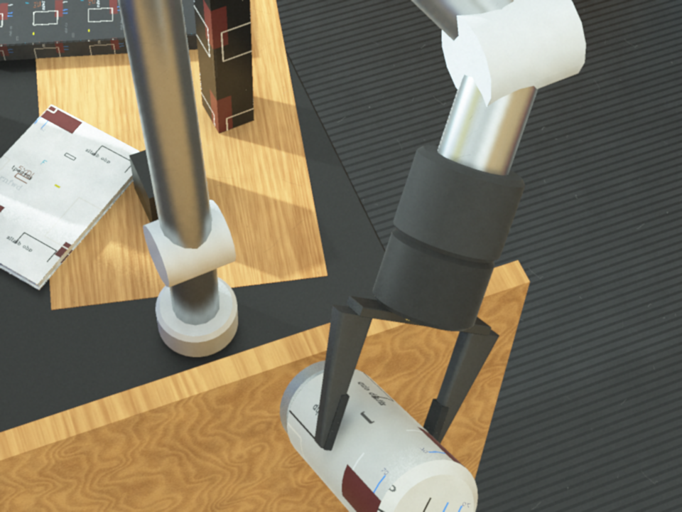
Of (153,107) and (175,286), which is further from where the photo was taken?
(175,286)

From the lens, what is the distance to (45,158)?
1363mm

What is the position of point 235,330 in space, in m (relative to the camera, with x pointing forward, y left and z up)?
(1.268, 0.096, -0.068)

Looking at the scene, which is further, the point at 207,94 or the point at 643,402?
the point at 643,402

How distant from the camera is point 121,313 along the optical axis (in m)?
1.284

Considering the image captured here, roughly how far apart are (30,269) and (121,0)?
1.391 feet

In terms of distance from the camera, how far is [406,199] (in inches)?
31.20

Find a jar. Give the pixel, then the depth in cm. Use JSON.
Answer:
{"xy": [375, 451], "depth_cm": 79.2}

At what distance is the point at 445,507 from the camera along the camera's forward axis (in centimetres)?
78.1

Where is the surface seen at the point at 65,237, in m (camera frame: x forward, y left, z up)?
(1.313, 0.260, 0.017)

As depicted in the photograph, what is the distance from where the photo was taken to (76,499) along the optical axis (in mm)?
1021

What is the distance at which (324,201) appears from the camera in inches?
53.51

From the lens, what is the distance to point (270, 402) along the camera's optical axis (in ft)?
3.329

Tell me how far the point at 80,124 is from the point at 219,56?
0.177m

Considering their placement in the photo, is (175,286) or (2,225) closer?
(175,286)

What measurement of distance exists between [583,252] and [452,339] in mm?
1116

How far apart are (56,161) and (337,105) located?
0.955 metres

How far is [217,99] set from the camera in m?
1.353
